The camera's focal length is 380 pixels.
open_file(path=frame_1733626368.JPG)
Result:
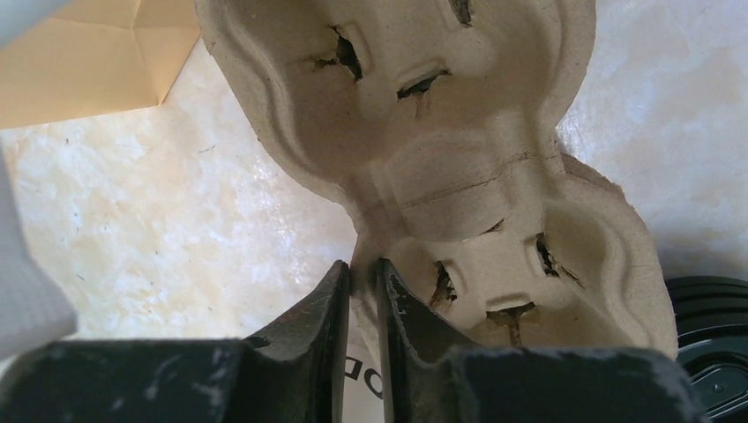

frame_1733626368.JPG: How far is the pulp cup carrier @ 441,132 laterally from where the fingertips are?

2.7 centimetres to the right.

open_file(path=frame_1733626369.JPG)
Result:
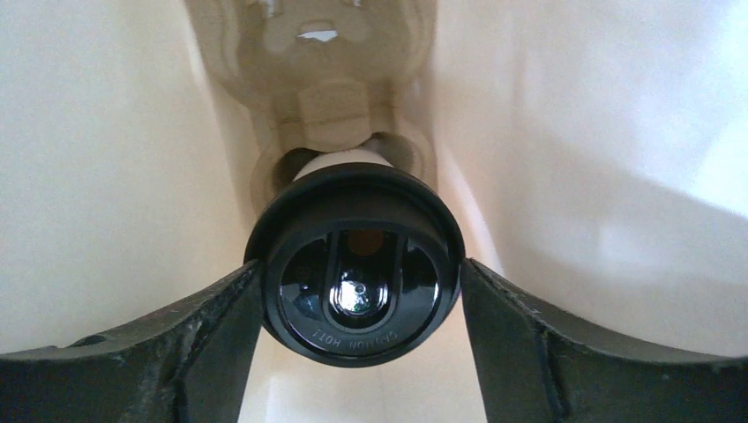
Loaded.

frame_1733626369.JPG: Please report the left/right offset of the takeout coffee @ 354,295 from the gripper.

0.3 centimetres to the left.

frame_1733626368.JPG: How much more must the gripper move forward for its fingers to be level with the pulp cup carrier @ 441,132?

2.7 centimetres.

